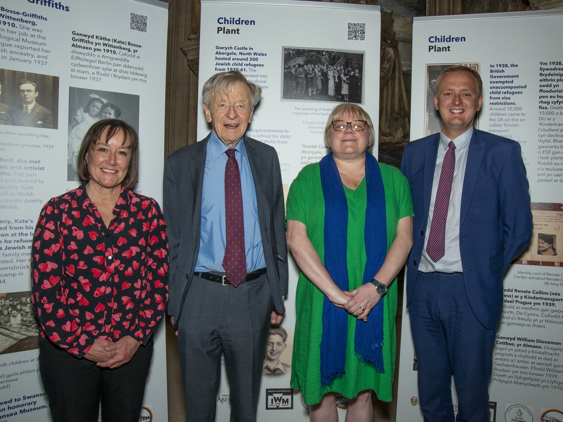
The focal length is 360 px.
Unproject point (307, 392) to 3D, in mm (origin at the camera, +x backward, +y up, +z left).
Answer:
(-1964, -983, -141)

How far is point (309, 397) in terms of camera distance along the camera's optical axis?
6.41 feet

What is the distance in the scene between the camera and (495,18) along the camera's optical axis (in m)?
2.72

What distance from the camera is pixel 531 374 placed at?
2.62 meters

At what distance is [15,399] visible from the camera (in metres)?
2.23

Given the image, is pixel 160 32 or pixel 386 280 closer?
pixel 386 280

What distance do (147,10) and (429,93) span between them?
2.16 m

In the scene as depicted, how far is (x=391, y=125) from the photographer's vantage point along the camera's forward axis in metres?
5.58

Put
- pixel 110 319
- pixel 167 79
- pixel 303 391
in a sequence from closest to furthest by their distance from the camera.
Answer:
pixel 110 319 → pixel 303 391 → pixel 167 79

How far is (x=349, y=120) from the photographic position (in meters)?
2.05

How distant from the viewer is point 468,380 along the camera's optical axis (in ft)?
6.67

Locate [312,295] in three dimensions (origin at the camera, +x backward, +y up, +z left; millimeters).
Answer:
(-1992, -466, -172)

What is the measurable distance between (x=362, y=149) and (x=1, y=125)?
7.03ft

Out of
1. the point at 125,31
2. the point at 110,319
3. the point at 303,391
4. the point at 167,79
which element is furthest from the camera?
the point at 167,79

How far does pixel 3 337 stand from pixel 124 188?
131 centimetres

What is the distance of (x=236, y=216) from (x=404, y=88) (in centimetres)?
460

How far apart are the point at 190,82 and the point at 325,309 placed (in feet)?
17.3

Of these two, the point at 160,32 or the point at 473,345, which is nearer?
the point at 473,345

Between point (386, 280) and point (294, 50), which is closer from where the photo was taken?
point (386, 280)

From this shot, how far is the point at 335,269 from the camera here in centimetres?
194

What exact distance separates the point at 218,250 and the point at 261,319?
0.43 m

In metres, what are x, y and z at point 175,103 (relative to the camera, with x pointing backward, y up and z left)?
(-6.15, 1.82, 1.79)

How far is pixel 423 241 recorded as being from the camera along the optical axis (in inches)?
84.6
